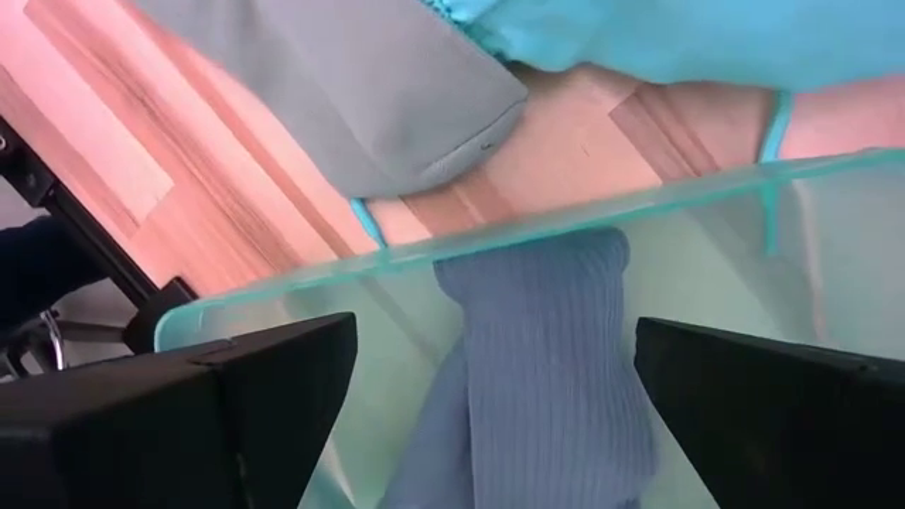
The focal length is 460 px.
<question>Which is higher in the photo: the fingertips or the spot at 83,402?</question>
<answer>The fingertips.</answer>
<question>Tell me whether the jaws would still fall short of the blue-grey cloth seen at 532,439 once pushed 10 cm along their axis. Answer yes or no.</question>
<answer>No.</answer>
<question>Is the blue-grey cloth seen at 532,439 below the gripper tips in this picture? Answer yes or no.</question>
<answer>Yes.</answer>
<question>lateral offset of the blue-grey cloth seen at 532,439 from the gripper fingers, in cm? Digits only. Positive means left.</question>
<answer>-2.1</answer>
